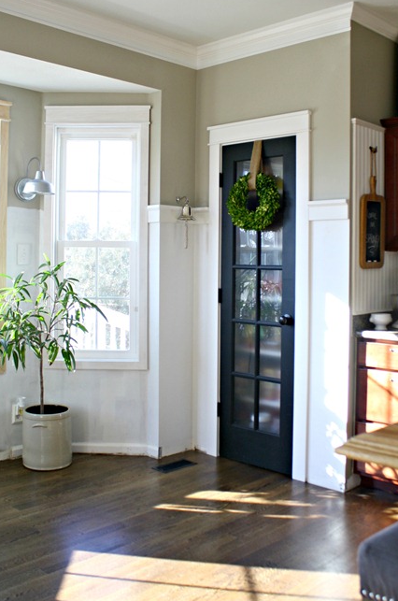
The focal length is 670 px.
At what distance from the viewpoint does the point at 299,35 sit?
4.20m

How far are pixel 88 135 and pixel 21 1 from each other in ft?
3.54

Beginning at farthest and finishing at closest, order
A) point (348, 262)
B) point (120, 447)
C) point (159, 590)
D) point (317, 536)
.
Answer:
point (120, 447)
point (348, 262)
point (317, 536)
point (159, 590)

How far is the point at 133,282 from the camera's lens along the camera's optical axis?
4769 millimetres

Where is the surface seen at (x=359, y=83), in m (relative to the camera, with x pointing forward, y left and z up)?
(4.06, -0.98, 1.33)

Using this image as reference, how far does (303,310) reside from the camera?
13.8ft

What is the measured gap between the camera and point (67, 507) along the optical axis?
12.2 ft

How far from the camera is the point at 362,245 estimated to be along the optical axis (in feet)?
13.3

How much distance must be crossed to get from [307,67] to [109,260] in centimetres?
187

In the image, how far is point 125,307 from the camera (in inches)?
188

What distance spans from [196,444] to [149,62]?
8.92 feet

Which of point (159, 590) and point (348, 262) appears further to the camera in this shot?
point (348, 262)

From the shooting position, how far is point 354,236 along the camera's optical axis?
13.2 ft

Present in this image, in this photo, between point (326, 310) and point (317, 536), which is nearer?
point (317, 536)

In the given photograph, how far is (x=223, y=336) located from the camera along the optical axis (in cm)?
469

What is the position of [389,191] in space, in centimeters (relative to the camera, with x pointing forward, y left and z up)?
(428, -123, 70)

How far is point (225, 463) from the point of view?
4580 millimetres

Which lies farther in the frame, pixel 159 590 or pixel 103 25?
pixel 103 25

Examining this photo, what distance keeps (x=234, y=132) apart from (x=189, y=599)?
118 inches

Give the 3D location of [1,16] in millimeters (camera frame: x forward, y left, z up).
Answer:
(3789, 1130, 1624)

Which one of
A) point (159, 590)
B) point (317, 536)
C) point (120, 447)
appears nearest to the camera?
point (159, 590)

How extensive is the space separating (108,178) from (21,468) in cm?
207

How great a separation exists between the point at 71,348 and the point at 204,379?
970mm
